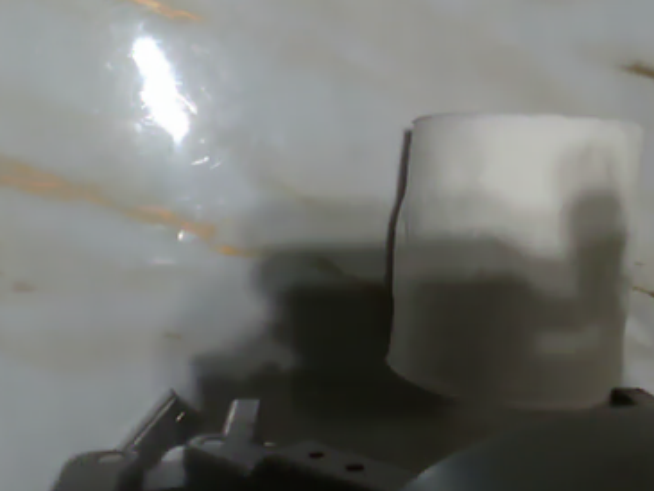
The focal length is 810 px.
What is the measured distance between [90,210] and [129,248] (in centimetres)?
2.4

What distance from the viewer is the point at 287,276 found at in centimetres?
38.0

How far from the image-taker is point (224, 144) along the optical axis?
1.211 ft

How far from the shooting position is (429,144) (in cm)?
32.1

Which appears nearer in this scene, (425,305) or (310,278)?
(425,305)

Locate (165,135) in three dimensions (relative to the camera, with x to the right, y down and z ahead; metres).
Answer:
(-0.073, -0.050, 0.365)

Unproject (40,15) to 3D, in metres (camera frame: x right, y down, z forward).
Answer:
(-0.126, -0.101, 0.352)

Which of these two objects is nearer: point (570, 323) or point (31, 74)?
point (570, 323)

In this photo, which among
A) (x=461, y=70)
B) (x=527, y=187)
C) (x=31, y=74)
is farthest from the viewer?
(x=461, y=70)

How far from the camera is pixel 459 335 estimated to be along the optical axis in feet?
1.008

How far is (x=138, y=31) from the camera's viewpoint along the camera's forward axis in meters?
0.359

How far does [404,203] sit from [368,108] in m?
0.057

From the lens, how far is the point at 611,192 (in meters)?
0.308

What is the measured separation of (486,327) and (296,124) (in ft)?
0.436

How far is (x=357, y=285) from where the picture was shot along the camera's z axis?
1.263ft

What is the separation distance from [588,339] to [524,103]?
0.426ft

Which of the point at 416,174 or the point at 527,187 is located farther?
the point at 416,174

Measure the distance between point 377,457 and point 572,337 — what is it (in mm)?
131

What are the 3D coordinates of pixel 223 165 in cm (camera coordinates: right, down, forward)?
(-4.8, -3.7, 37.0)

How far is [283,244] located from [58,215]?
4.06 inches

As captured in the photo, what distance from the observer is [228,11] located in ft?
1.193

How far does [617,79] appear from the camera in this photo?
1.287ft

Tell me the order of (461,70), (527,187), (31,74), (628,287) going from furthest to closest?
(461,70) > (31,74) > (628,287) > (527,187)
